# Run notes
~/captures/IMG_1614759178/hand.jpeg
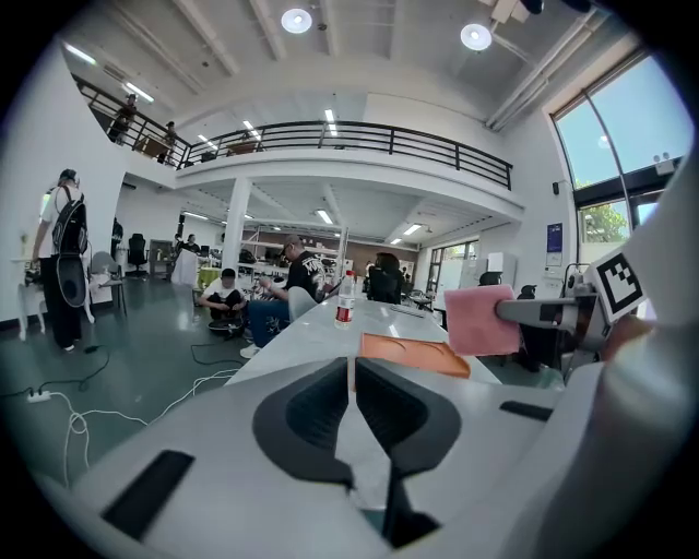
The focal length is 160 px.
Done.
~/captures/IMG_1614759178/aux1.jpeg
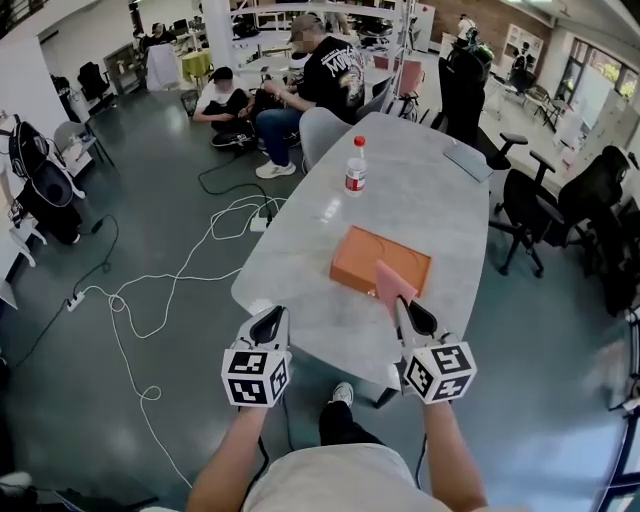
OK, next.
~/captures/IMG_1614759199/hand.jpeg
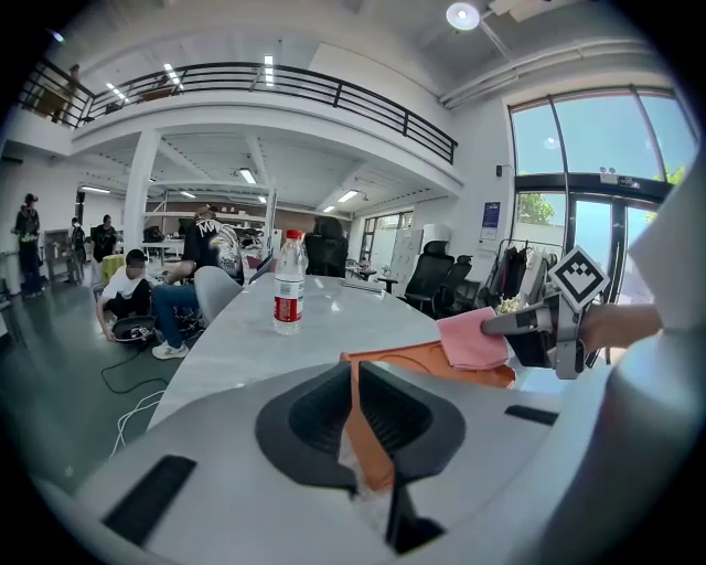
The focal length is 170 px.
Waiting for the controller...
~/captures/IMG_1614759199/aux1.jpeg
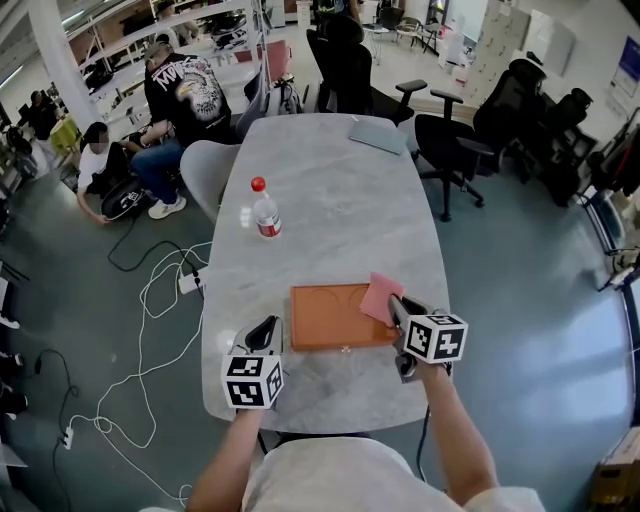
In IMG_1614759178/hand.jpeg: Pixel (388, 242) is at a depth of 5.65 meters.
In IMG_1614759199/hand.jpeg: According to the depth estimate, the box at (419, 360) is 0.22 meters from the camera.
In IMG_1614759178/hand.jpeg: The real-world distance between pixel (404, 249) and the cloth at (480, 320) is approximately 5.86 meters.
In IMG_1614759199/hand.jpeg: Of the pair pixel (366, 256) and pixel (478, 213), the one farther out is pixel (366, 256).
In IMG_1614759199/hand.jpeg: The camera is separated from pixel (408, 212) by 4.41 meters.
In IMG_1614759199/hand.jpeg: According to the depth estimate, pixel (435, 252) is 1.60 meters from the camera.
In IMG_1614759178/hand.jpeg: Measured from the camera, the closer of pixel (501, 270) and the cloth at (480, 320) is the cloth at (480, 320).
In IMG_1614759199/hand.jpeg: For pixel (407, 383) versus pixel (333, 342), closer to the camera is pixel (407, 383).
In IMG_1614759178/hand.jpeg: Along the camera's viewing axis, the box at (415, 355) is 0.35 meters out.
